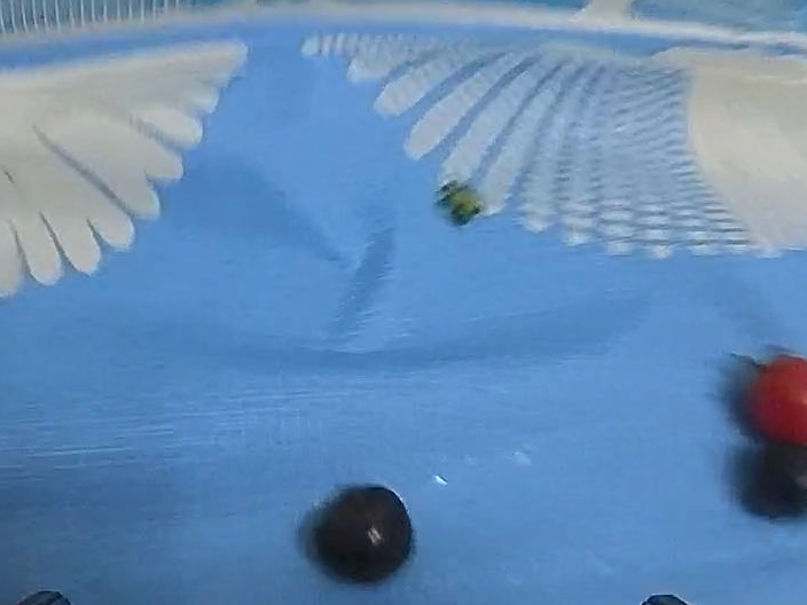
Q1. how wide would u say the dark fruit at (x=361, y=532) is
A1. 2.7 cm

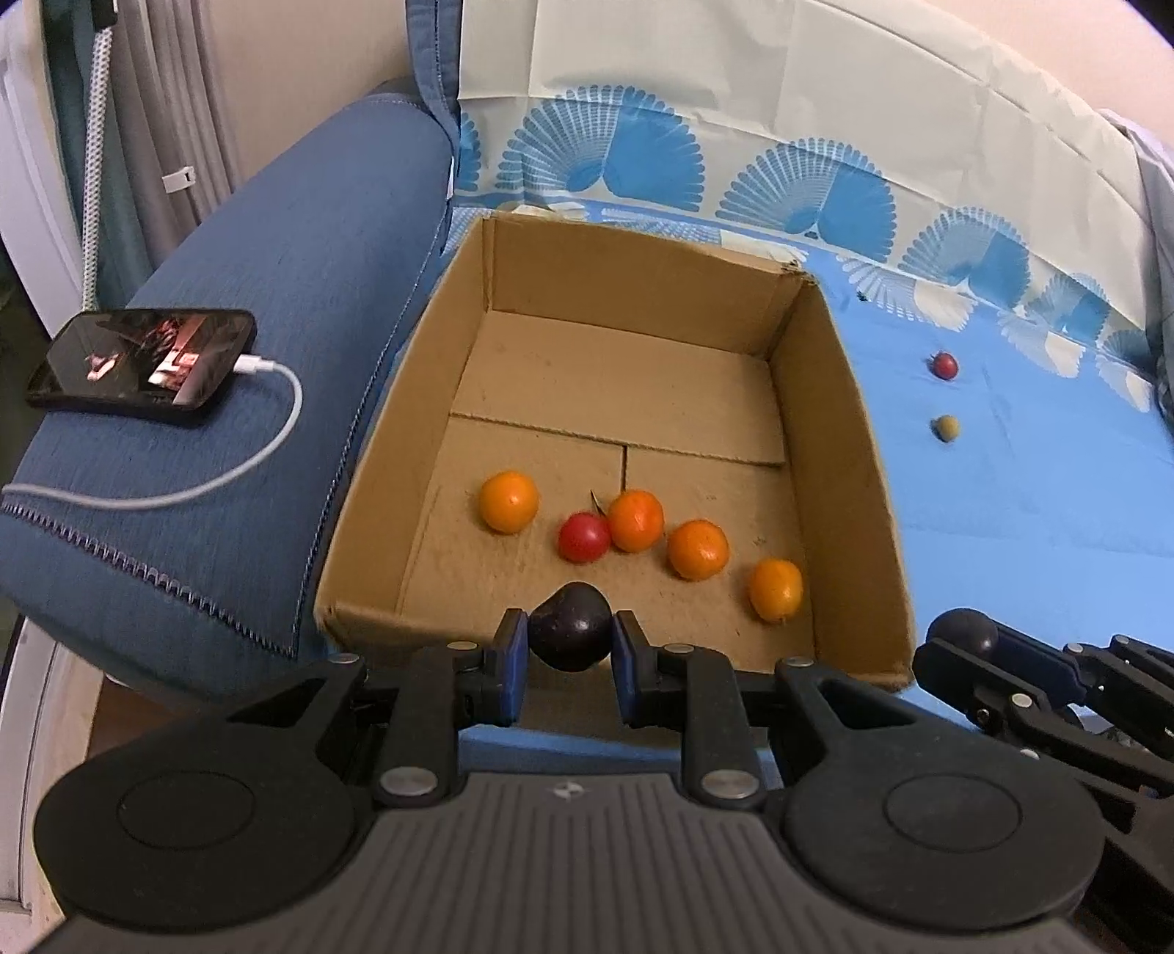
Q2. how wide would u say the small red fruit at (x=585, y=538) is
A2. 3.2 cm

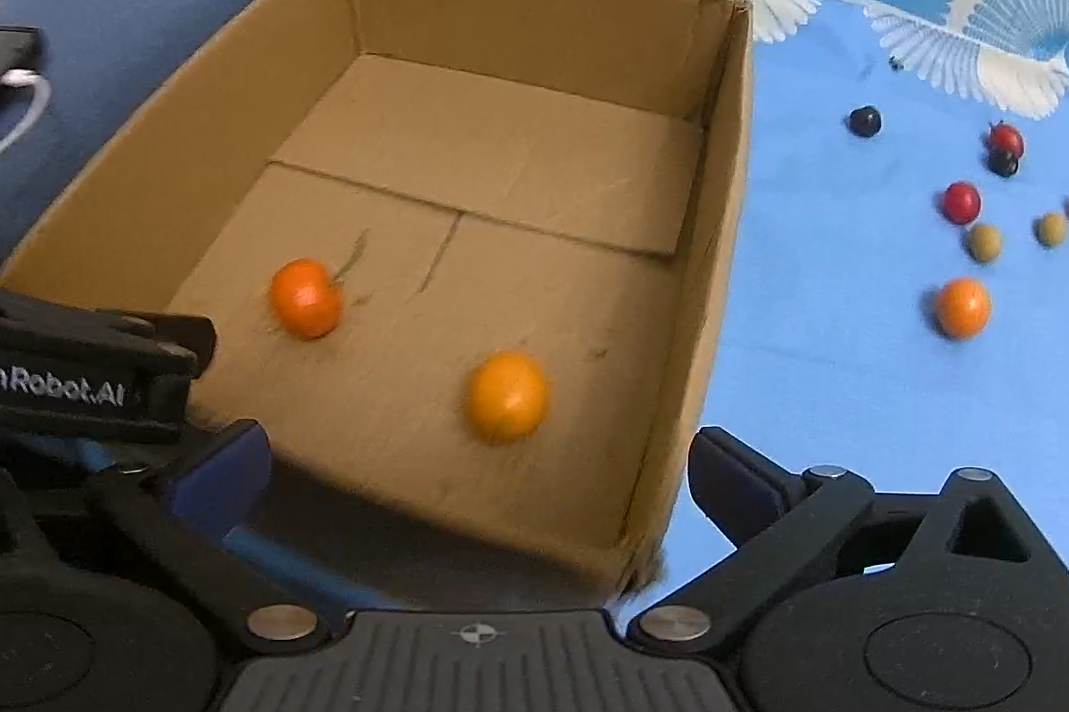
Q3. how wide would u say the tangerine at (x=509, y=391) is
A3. 3.6 cm

